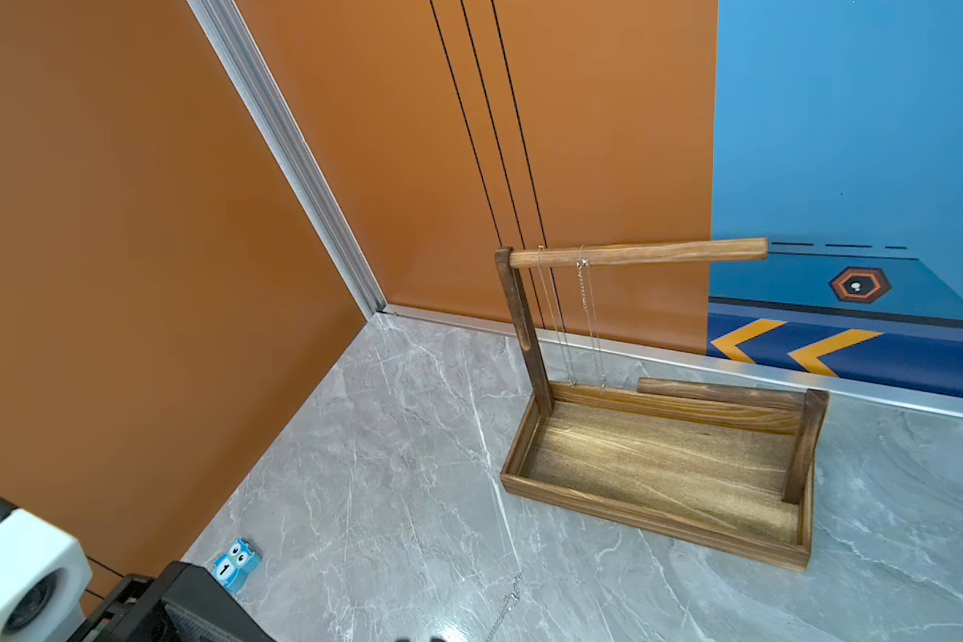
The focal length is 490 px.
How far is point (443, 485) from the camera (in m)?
0.673
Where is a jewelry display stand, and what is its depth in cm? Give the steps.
Position in the image: (660, 473)
Endpoints: (526, 410), (826, 403)
Size in the image = √((826 - 526)² + (410 - 403)²) = 300 px
Actual size ≈ 32.1 cm
Depth = focal length × actual size / size in the image = 490 × 32.1 / 300 = 52.4 cm
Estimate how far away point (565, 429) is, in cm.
65.4
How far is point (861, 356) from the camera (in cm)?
55.0
